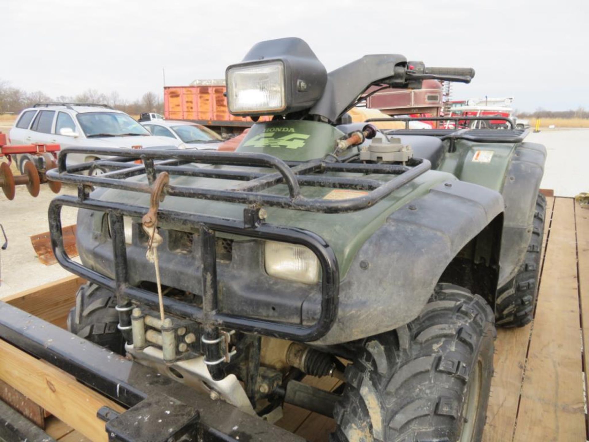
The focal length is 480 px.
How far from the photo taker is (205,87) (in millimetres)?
20078

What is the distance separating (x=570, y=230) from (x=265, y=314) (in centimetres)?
436

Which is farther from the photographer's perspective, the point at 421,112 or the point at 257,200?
the point at 421,112

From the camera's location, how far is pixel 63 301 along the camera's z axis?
2896 millimetres

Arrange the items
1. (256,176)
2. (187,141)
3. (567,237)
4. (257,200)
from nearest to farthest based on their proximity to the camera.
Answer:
(257,200)
(256,176)
(567,237)
(187,141)

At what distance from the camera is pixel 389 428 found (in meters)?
1.46

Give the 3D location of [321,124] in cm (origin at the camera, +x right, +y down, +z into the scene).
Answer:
(14, -48, 242)

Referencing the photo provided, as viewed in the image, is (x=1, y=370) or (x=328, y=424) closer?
(x=1, y=370)

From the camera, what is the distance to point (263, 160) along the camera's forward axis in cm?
140

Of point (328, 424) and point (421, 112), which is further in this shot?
point (421, 112)

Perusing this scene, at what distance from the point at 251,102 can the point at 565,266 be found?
315cm

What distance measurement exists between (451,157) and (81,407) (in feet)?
8.07

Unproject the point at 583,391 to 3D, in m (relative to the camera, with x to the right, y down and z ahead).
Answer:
(1.44, 0.85, 2.39)

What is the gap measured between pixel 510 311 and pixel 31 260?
558cm

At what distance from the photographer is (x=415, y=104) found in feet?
32.3

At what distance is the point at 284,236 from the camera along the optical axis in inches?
53.1

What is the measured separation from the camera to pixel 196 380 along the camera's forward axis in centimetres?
175

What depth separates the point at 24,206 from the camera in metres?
9.68

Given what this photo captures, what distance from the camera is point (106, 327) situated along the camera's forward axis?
2277mm

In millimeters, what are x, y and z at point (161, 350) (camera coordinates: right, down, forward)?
(-488, 474, 1760)

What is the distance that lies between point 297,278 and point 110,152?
0.80 m

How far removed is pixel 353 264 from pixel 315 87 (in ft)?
3.99

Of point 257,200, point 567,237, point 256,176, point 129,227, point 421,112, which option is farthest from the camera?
point 421,112
